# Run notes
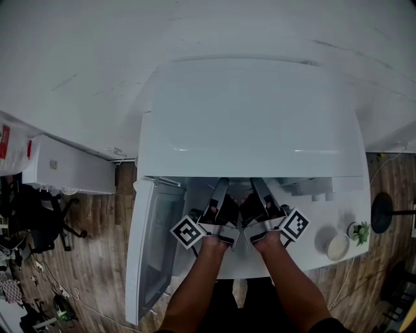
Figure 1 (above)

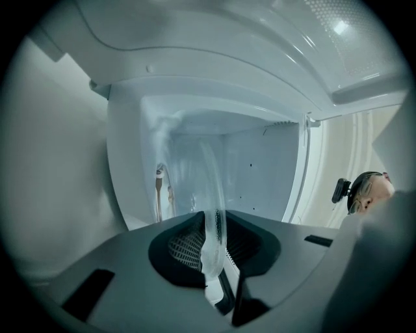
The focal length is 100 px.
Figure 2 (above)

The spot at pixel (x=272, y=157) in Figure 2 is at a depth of 15.6 cm.
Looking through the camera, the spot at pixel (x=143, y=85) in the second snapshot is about 6.3 cm away.
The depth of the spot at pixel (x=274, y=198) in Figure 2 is 15.3 cm.
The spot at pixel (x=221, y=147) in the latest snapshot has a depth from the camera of 32.1 cm.
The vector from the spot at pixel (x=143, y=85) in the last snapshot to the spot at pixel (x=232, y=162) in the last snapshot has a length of 28.1 cm.
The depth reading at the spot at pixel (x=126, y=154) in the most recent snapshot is 6.7 cm.
